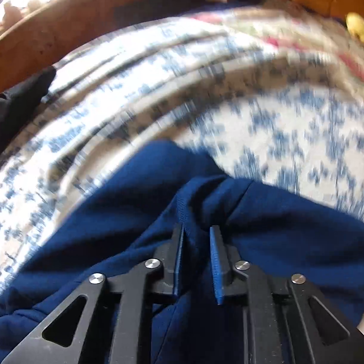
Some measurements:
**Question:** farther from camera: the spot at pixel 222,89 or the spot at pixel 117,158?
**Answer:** spot at pixel 222,89

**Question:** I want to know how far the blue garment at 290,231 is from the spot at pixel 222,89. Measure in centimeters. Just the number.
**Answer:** 19.3

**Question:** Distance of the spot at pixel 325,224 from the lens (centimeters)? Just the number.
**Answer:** 10.6

